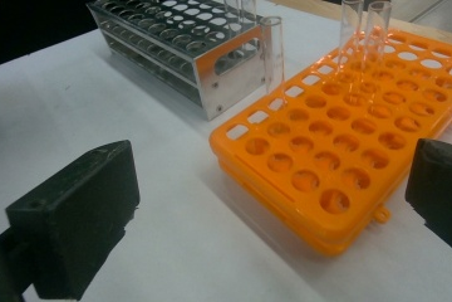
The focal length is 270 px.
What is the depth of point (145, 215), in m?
0.224
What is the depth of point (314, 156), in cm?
18.8
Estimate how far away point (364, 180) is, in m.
0.173
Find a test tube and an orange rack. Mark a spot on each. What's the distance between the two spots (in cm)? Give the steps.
Test tube: at (378, 15), depth ~ 18.7 cm
Orange rack: at (314, 147), depth ~ 19.2 cm
Difference across the image ~ 10.1 cm
Depth difference = 19.2 - 18.7 = 0.5 cm
Straight-line distance = sqrt(difference across the image**2 + depth difference**2) = sqrt(10.1**2 + 0.5**2) = 10.1 cm
